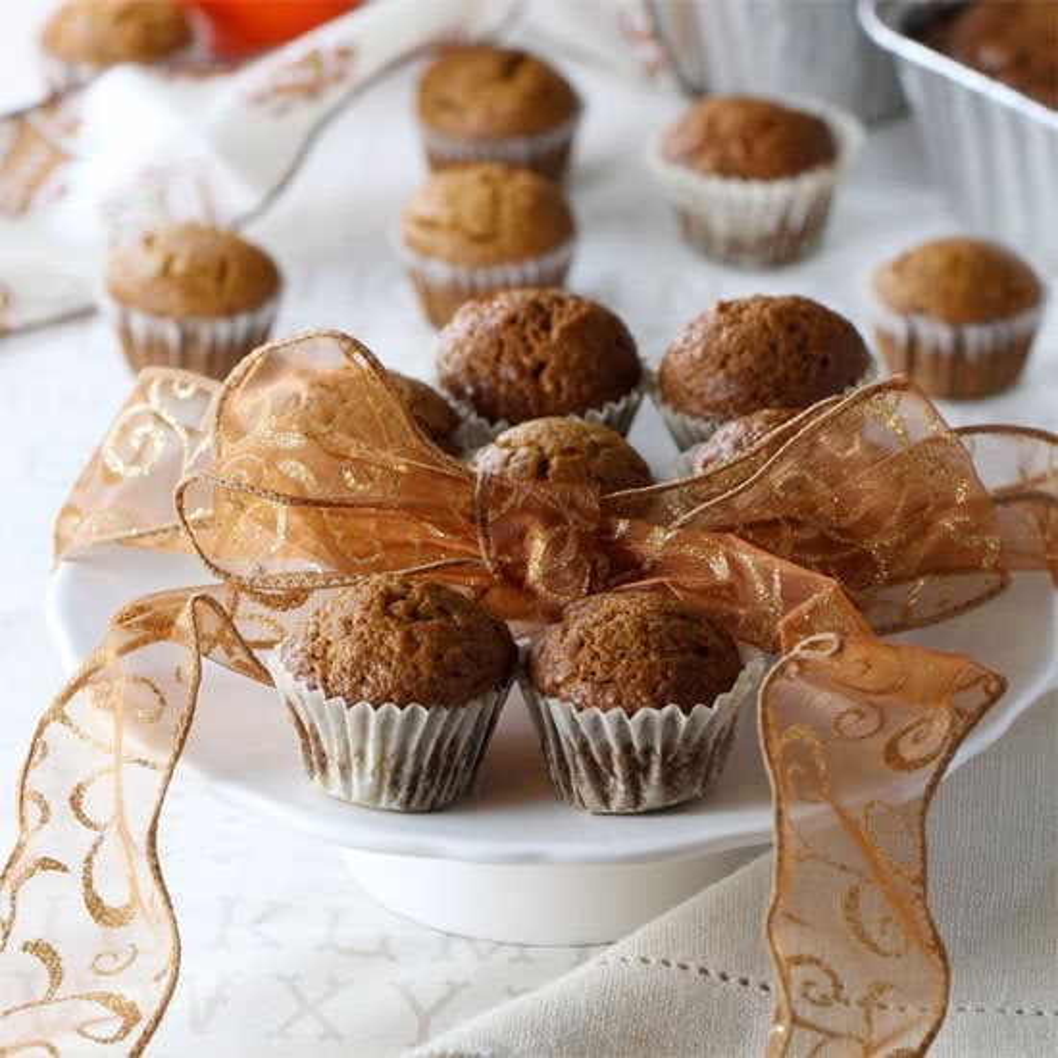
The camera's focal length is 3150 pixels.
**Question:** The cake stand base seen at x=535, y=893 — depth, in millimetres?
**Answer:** It's about 676 mm away.

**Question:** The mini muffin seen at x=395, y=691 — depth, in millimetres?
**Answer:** Maybe 641 mm.

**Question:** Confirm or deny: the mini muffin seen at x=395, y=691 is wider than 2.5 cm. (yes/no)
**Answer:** yes

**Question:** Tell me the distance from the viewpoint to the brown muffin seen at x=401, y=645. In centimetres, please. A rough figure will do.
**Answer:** About 64 cm from the camera.

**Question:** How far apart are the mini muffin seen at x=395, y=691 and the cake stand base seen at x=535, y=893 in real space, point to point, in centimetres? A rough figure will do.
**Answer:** Estimated: 6 cm.

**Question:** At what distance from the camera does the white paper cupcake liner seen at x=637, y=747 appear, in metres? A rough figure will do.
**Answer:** That's 0.64 m.

